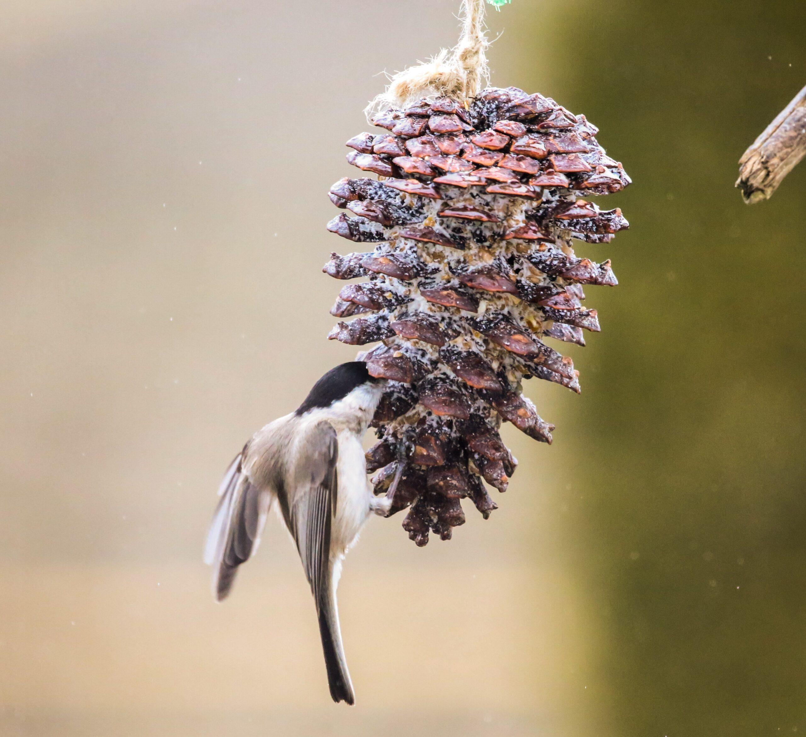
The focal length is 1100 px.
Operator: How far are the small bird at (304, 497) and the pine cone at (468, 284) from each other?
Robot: Approximately 13.3 centimetres
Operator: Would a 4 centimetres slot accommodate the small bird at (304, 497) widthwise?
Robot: No
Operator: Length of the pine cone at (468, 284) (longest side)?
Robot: Approximately 14.0 centimetres
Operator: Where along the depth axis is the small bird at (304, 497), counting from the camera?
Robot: Approximately 42.1 centimetres
